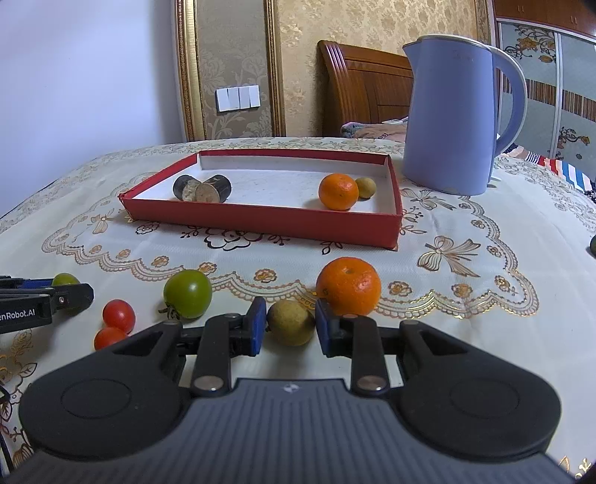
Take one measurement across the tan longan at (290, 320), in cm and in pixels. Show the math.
Real size ≈ 2.8 cm
Edges: (290, 299), (290, 346)
Apparent size = 346 - 299 = 47 px
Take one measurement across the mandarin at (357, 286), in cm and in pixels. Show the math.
Real size ≈ 4.3 cm
Edges: (316, 286), (381, 286)
Apparent size = 381 - 316 = 65 px
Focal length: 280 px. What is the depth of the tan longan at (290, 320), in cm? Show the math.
Distance from the camera = focal length * real size / apparent size = 280 * 2.8 / 47 = 16.7 cm
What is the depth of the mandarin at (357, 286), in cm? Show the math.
Distance from the camera = focal length * real size / apparent size = 280 * 4.3 / 65 = 18.5 cm
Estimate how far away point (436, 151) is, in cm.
34.6
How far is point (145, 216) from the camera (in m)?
0.310
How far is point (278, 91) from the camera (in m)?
1.050
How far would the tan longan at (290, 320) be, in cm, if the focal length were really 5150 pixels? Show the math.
Distance from the camera = focal length * real size / apparent size = 5150 * 2.8 / 47 = 306.8 cm
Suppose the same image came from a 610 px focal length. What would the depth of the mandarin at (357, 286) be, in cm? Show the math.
Distance from the camera = focal length * real size / apparent size = 610 * 4.3 / 65 = 40.4 cm
